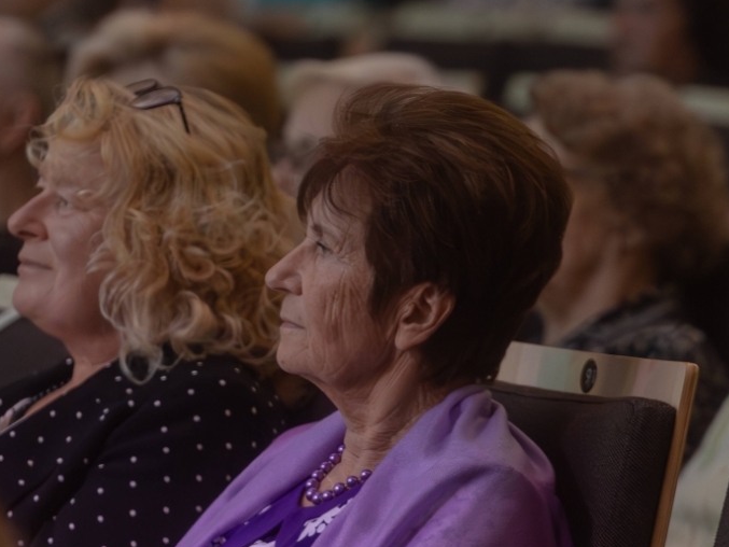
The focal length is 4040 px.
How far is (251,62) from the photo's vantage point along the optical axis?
18.7ft

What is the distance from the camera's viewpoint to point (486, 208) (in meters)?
3.45

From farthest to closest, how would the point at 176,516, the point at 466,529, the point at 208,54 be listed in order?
1. the point at 208,54
2. the point at 176,516
3. the point at 466,529

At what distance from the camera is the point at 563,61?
8.30 metres

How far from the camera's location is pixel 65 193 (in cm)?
429

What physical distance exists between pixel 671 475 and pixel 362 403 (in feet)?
1.31

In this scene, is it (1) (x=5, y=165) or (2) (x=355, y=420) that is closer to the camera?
(2) (x=355, y=420)

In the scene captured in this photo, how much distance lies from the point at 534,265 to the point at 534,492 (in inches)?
11.4

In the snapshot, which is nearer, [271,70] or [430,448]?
[430,448]

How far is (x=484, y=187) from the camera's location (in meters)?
3.44

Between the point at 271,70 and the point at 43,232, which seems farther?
the point at 271,70

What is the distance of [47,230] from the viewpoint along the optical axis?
4.33 m

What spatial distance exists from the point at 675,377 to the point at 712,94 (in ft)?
12.2

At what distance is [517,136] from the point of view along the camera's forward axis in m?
3.51

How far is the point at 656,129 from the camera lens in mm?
5173

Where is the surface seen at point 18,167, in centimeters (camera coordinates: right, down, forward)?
(-55, -17, 647)

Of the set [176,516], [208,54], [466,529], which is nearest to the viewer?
[466,529]

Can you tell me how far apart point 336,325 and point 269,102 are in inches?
85.6

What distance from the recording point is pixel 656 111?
205 inches

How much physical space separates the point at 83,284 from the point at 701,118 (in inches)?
64.4

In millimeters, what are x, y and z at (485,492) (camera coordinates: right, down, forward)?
(96, 175, 3229)

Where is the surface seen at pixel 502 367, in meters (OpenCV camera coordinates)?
(0.14, 0.09, 4.04)

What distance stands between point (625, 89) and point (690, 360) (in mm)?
676
